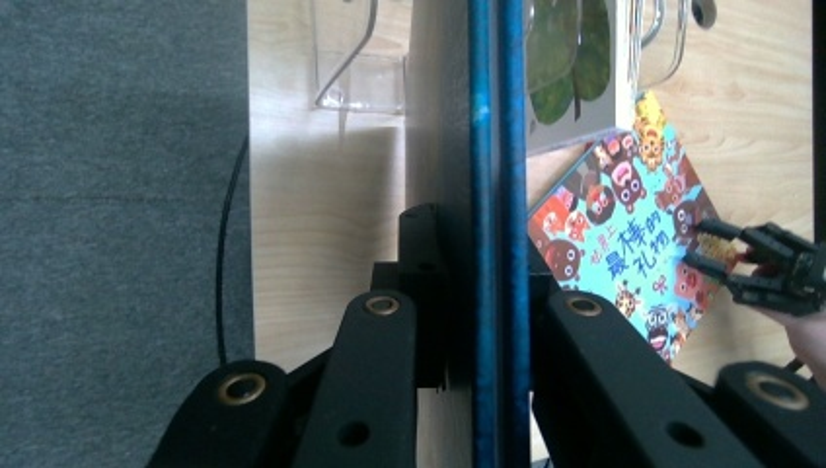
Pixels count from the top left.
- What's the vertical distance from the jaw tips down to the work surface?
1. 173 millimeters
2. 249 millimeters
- 2. 249 millimeters
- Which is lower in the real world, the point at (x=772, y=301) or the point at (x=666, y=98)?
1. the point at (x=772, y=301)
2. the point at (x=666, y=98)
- 2. the point at (x=666, y=98)
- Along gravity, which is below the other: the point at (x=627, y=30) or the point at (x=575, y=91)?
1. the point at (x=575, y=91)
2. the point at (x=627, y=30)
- 1. the point at (x=575, y=91)
